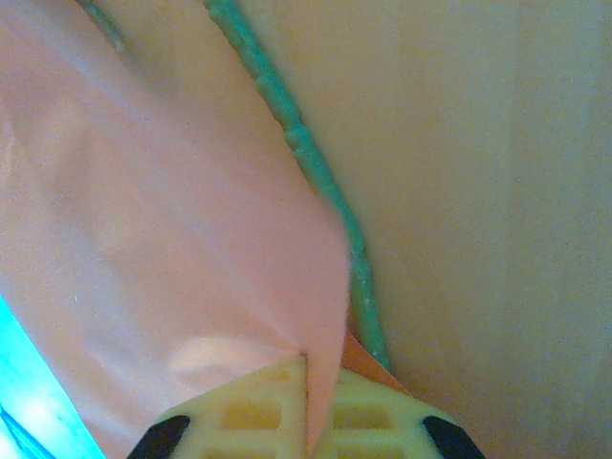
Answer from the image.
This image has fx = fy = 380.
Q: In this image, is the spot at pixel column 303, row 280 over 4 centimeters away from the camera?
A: yes
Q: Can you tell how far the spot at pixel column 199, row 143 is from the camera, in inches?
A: Depth: 4.1 inches.
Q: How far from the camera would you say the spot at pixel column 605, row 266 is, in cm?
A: 5.2 centimeters.
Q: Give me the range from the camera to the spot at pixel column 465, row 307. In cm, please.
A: Roughly 6.7 centimeters from the viewpoint.
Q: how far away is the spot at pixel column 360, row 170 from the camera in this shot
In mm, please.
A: Approximately 68 millimeters.
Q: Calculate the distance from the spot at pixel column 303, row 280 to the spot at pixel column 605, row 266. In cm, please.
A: That's roughly 6.3 centimeters.
